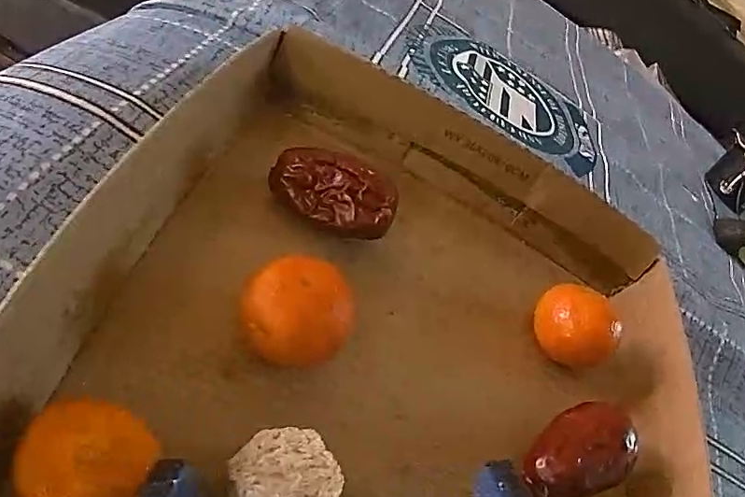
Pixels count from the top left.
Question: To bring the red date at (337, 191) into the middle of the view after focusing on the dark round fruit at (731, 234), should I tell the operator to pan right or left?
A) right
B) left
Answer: B)

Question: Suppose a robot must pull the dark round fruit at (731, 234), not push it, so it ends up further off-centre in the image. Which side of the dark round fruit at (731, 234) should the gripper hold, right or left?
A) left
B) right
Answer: B)

